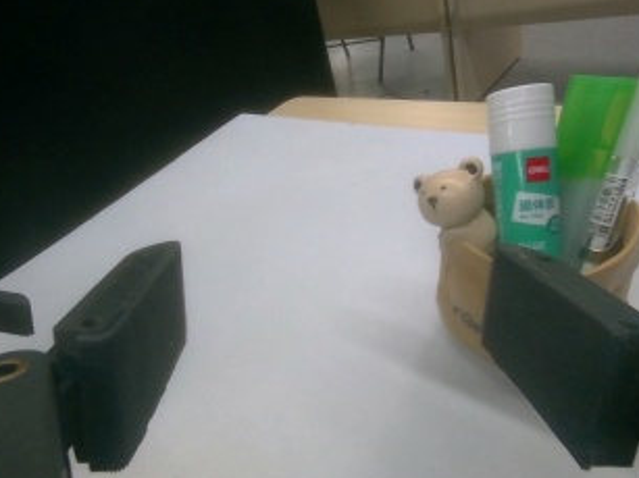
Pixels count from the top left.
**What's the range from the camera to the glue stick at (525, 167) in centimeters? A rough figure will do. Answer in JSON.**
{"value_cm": 19}

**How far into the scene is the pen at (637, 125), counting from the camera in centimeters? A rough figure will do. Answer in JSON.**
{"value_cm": 18}

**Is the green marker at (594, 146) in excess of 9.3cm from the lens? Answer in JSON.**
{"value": true}

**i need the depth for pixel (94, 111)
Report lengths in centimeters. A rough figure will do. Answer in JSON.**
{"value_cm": 107}

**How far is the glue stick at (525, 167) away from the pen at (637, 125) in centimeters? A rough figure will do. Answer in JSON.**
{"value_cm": 4}

